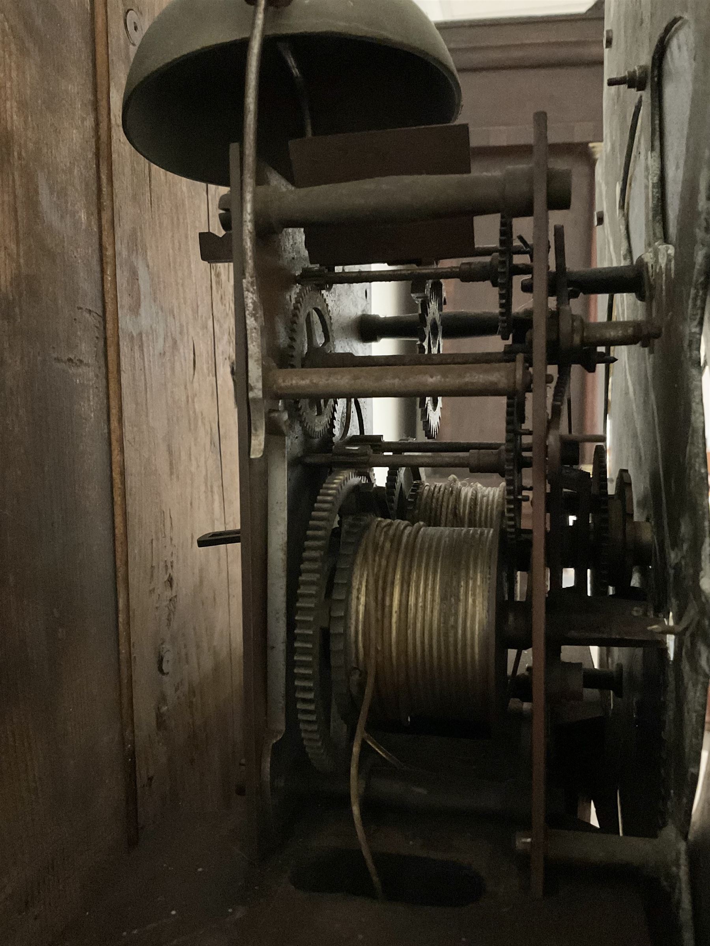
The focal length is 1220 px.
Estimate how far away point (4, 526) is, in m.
0.264
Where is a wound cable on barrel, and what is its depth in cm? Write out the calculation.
Position in the image: (425, 622)
Edges: (415, 523), (434, 718)
Size in the image = √((434 − 415)² + (718 − 523)²) = 196 px
Actual size ≈ 4.4 cm
Distance = focal length × actual size / size in the image = 1220 × 4.4 / 196 = 27.4 cm
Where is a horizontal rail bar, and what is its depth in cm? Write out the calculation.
Position in the image: (405, 199)
Edges: (255, 210), (570, 187)
Size in the image = √((570 − 255)² + (210 − 187)²) = 316 px
Actual size ≈ 6.6 cm
Distance = focal length × actual size / size in the image = 1220 × 6.6 / 316 = 25.5 cm
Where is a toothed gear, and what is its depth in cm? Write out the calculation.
Position in the image: (316, 626)
Edges: (313, 762), (333, 473)
Size in the image = √((333 − 313)² + (762 − 473)²) = 290 px
Actual size ≈ 6.6 cm
Distance = focal length × actual size / size in the image = 1220 × 6.6 / 290 = 27.8 cm
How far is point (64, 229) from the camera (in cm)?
29.0
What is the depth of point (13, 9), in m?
0.271
